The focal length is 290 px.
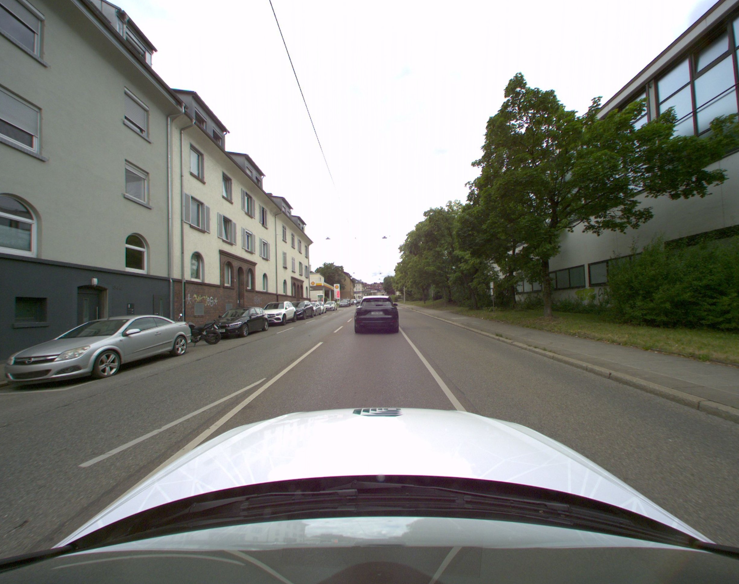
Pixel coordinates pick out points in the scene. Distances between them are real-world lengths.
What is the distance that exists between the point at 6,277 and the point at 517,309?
76.9 feet

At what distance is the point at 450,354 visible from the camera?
307 inches

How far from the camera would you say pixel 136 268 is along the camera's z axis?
15448mm

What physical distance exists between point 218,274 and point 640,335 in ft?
69.7

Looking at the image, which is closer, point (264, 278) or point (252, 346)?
point (252, 346)

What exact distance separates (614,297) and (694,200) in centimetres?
529

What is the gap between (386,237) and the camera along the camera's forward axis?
103ft

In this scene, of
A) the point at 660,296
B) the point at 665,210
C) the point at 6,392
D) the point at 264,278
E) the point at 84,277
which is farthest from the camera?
the point at 264,278

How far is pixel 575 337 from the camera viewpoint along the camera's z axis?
357 inches

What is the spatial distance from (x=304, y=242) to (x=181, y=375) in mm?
38715

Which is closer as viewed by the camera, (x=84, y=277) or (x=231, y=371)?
(x=231, y=371)

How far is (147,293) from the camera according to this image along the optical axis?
1349 cm

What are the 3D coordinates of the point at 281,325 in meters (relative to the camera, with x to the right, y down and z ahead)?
(-5.89, 2.23, 19.69)

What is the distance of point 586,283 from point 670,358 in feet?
43.7

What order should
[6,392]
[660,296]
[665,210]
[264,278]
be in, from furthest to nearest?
[264,278] → [665,210] → [660,296] → [6,392]

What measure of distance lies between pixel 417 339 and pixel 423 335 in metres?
0.96

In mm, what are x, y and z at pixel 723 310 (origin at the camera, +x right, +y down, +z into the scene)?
(10147, 532, 8304)

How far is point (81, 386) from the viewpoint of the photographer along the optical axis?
610 cm

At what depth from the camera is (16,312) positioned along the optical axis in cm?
863

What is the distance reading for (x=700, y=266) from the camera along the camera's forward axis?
28.7 feet

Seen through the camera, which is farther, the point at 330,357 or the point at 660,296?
the point at 660,296

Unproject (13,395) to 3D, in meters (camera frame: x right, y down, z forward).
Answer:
(-6.80, 1.96, 5.66)

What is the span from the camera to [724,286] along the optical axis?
7.99 metres
